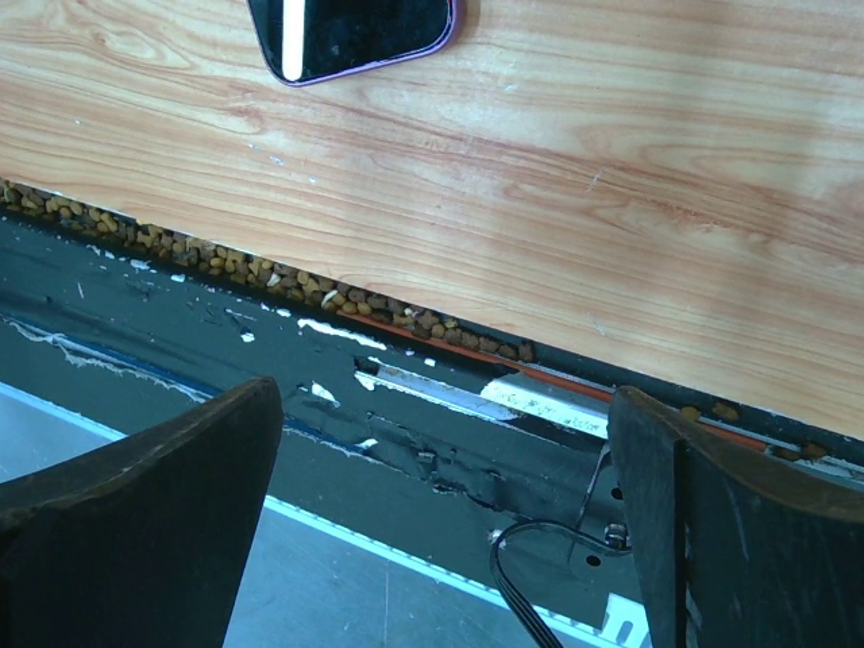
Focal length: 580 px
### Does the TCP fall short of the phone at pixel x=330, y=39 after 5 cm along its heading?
yes

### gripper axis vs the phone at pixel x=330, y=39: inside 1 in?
no

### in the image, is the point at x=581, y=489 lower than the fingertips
yes

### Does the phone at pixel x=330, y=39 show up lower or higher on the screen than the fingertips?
higher

